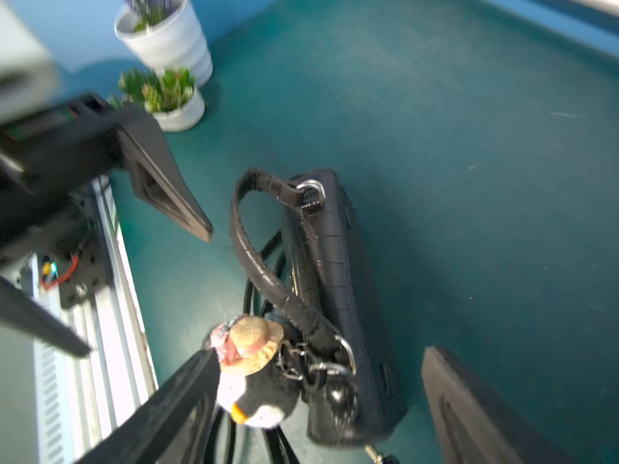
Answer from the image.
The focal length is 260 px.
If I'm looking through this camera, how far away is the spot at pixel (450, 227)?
approx. 31.0 cm
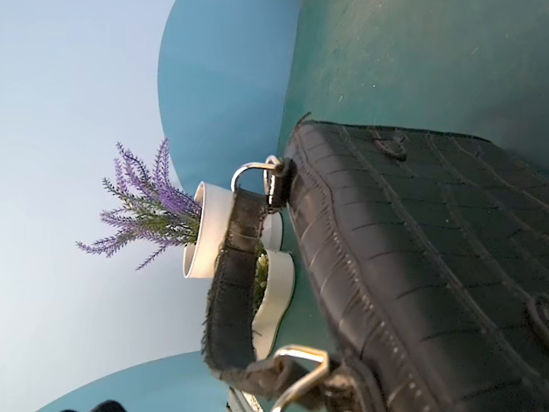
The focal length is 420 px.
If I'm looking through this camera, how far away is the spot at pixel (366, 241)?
approx. 12.6 cm
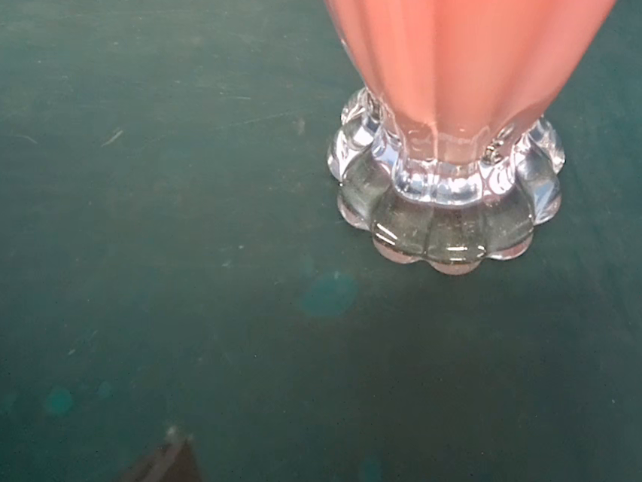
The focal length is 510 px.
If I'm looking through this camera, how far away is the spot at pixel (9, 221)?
approx. 21.5 cm
